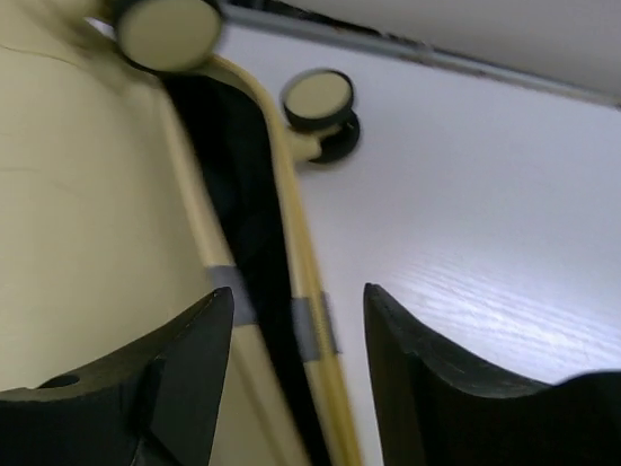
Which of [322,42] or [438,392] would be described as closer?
[438,392]

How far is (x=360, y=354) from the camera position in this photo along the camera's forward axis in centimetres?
32.2

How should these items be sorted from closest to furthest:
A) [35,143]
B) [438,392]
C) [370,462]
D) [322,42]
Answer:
[438,392] < [35,143] < [370,462] < [322,42]

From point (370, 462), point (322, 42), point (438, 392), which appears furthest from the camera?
point (322, 42)

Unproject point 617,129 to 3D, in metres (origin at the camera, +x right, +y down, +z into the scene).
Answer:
(0.233, -0.079, 0.334)

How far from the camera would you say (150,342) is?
96 millimetres

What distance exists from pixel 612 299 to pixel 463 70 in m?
0.212

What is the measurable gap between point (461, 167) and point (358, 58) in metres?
0.134

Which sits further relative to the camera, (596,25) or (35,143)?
(596,25)

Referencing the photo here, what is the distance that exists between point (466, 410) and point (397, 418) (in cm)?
4.3

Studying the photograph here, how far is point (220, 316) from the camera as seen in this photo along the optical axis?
124 mm

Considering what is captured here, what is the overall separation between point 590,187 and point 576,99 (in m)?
0.077

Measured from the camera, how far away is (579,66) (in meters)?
0.339

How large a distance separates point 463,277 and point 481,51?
0.631 ft

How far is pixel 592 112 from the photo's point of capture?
0.341m

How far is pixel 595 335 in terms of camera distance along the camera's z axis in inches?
11.71

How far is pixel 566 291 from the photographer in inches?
12.12

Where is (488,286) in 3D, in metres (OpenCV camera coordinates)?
(0.128, 0.038, 0.318)

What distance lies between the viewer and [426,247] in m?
0.334

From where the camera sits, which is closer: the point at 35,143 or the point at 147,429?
the point at 147,429

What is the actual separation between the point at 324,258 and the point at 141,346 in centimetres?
25.7

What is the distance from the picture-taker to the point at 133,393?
0.068m

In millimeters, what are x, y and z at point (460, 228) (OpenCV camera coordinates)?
(112, -3, 333)
